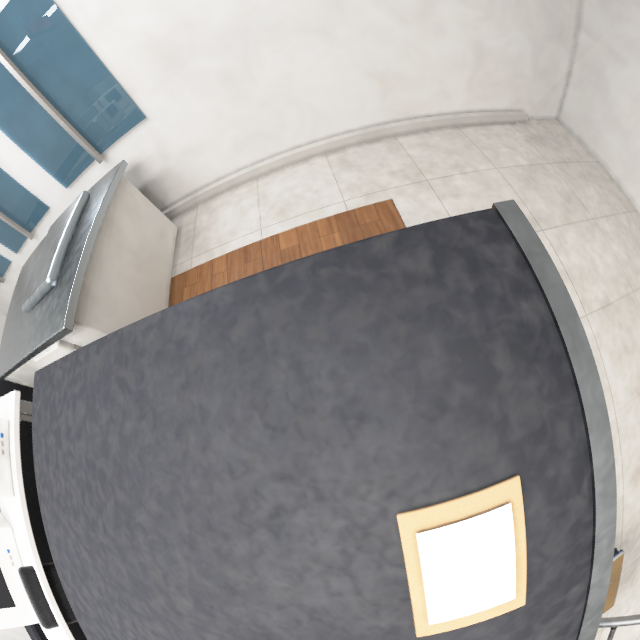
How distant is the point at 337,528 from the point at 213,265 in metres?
1.79

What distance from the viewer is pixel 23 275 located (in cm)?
155.5

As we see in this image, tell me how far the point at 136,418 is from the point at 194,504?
25.3cm

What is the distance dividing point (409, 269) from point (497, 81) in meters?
2.47

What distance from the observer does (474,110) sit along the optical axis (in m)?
1.62

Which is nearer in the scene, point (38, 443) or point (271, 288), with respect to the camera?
point (271, 288)

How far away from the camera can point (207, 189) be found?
2.02 metres

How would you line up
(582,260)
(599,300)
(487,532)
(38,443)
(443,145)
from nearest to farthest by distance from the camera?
1. (487,532)
2. (38,443)
3. (599,300)
4. (582,260)
5. (443,145)

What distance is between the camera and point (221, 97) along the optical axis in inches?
53.36

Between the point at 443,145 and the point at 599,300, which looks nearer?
the point at 599,300

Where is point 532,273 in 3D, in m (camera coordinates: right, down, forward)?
(0.405, -0.089, 0.405)

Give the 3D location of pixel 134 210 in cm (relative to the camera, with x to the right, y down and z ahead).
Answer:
(-134.1, -79.1, 154.5)

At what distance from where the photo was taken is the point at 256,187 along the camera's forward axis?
1985 millimetres

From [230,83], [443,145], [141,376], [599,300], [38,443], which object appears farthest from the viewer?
[443,145]

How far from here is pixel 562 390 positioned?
32.6cm

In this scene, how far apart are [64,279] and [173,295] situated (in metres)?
0.85

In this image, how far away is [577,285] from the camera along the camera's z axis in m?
1.09

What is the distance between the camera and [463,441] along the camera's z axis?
0.35 metres

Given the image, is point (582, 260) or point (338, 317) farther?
point (582, 260)

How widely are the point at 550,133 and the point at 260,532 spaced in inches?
131.61

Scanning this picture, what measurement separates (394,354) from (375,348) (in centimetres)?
3.3

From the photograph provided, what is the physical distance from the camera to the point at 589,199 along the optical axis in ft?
3.96

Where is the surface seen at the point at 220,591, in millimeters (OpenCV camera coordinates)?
(-207, 564, 337)
